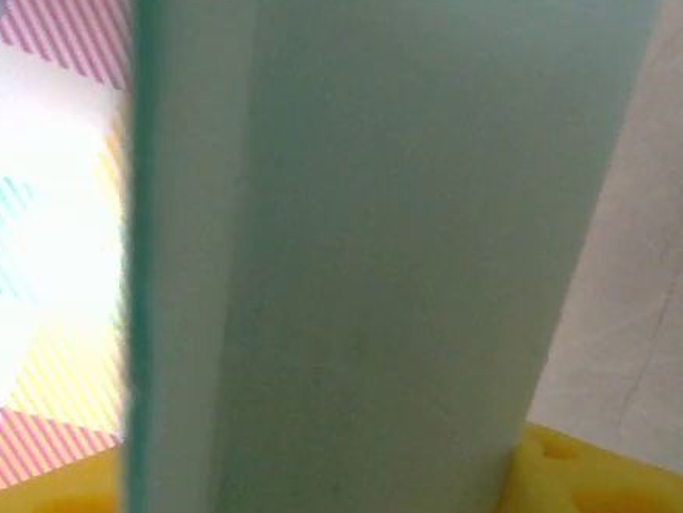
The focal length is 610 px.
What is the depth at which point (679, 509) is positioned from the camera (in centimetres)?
6.8

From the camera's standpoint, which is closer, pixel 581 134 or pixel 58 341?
pixel 581 134

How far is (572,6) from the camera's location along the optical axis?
6.1 cm

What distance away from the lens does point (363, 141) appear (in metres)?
0.065

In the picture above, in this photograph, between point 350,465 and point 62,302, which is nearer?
point 350,465

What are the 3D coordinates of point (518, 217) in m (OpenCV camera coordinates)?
(0.020, -0.004, 0.069)

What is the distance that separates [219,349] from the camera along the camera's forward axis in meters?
0.071

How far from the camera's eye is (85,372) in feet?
1.587

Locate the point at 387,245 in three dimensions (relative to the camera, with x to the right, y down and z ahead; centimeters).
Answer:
(0.5, -0.1, 6.9)

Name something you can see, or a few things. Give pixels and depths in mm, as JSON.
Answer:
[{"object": "box", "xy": [395, 196], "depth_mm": 67}]

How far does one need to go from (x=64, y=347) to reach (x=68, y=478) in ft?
1.451

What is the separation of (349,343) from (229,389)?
1.6 cm

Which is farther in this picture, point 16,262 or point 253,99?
point 16,262

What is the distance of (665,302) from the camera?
0.538 feet

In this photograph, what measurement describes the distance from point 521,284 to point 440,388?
0.016m

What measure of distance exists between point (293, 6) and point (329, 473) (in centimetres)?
5.6

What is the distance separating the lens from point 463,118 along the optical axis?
0.065m

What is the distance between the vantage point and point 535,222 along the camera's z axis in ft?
0.228
